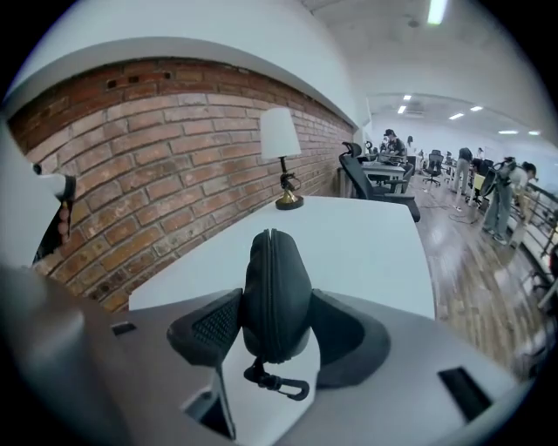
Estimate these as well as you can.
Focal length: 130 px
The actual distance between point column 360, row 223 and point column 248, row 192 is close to 49 centimeters.
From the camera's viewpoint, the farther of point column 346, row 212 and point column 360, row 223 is point column 346, row 212.
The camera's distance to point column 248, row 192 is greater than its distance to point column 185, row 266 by 28 centimeters.
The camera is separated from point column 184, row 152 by 36 centimeters.
